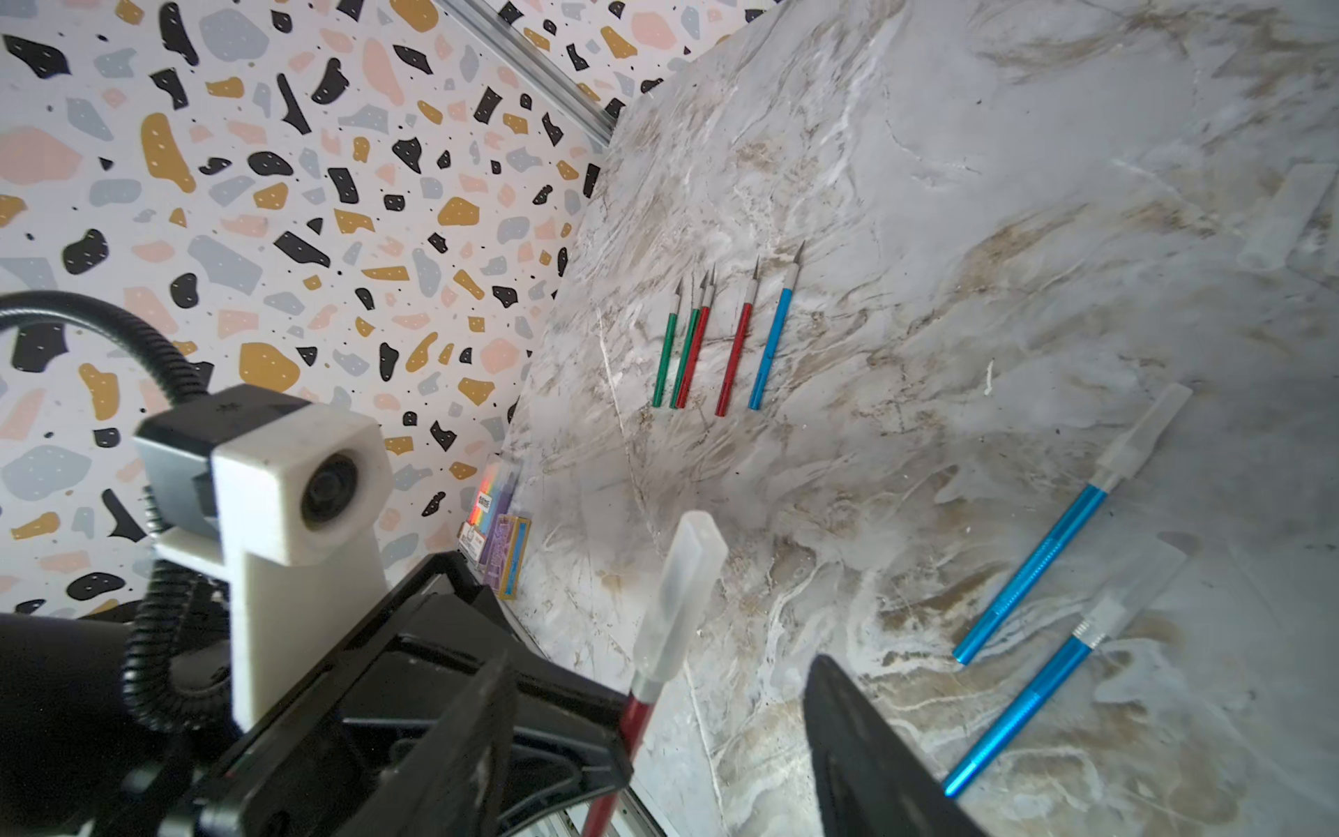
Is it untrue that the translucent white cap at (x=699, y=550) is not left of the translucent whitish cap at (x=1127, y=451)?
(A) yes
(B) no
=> (A) yes
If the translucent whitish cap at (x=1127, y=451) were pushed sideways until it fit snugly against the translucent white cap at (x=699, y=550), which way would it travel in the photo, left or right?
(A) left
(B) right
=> (A) left
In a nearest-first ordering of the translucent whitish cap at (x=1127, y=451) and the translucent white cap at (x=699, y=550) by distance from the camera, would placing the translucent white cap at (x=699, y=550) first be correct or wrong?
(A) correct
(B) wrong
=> (A) correct
